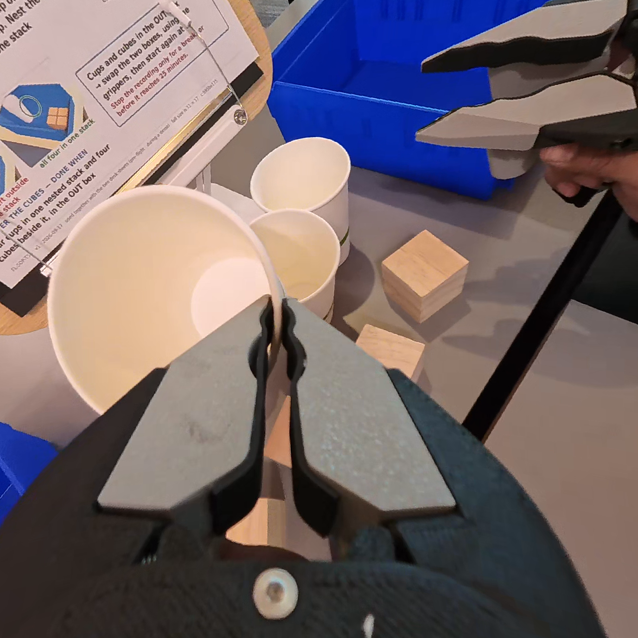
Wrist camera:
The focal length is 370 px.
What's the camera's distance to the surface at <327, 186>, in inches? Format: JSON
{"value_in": 14.9}
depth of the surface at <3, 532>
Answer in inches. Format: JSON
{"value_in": 2.1}
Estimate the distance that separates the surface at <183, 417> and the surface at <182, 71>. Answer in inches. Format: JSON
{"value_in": 12.5}
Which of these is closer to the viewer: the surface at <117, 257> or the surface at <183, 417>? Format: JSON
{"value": "surface at <183, 417>"}
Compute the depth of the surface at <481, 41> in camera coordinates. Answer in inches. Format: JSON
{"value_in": 9.5}
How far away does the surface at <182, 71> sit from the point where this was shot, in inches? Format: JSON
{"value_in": 11.6}
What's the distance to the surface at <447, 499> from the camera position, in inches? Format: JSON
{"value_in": 2.6}
